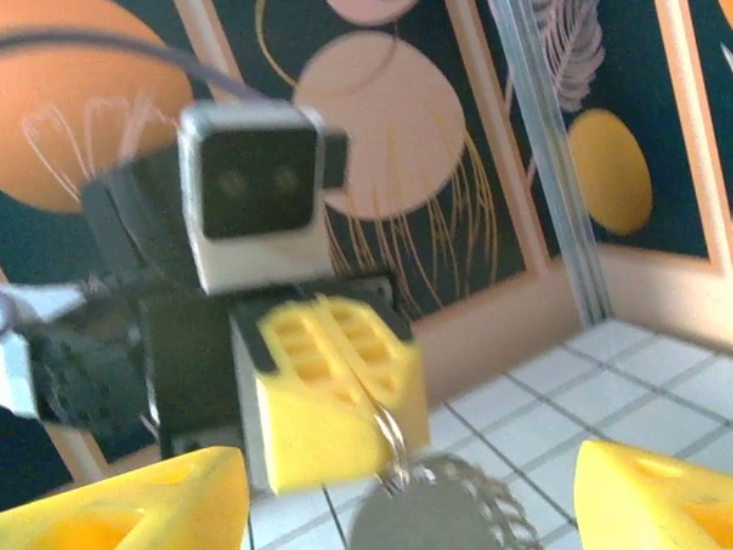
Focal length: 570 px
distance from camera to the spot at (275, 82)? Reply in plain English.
The distance between the lens and the spot at (275, 82) is 74.7cm.
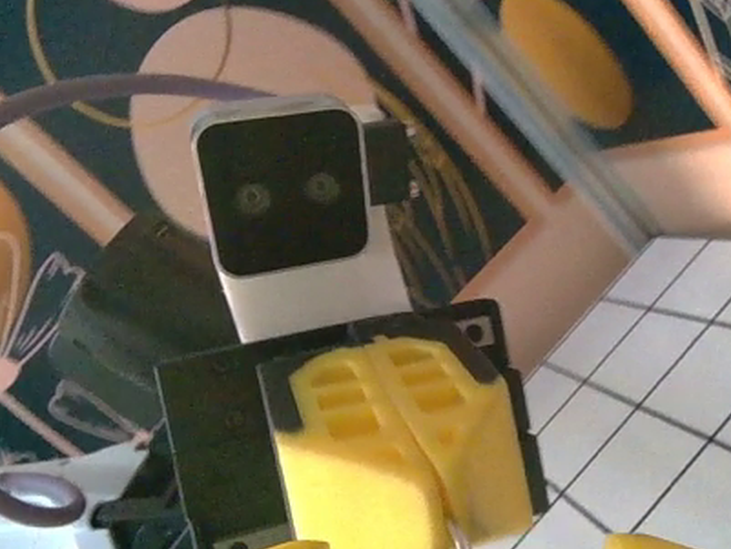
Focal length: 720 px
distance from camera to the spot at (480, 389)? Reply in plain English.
The distance between the lens and the spot at (480, 389) is 15.0cm.
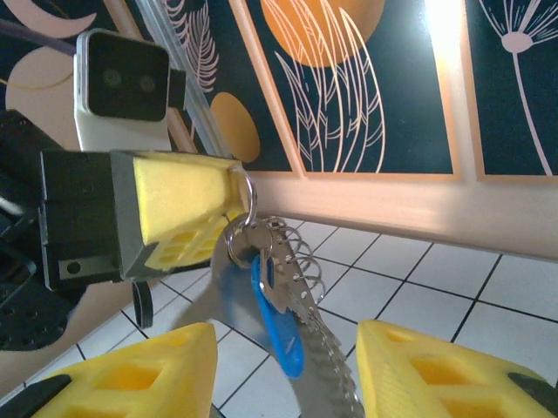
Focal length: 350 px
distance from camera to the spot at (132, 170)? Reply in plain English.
The distance between the lens and the spot at (132, 170) is 13.6cm.
